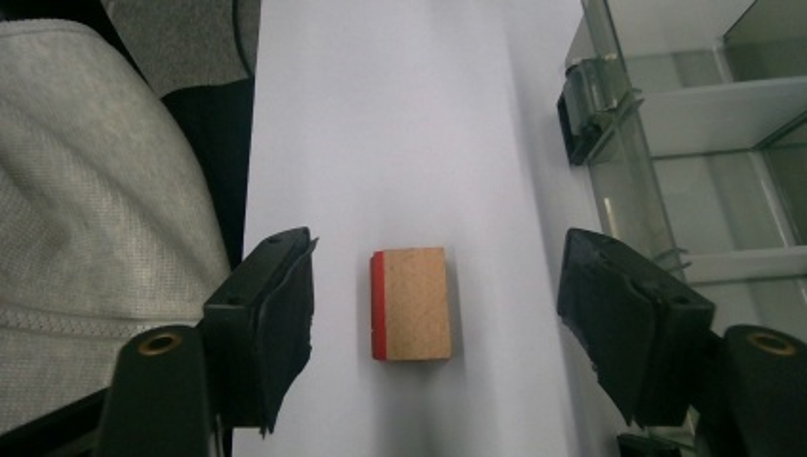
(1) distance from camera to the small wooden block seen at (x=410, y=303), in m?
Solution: 0.131
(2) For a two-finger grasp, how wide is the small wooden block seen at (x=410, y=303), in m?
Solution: 0.024
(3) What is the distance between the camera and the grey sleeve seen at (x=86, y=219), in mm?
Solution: 182
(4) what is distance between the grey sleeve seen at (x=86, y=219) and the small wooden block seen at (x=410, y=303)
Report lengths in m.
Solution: 0.154
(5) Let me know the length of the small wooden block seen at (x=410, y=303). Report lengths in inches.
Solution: 1.4
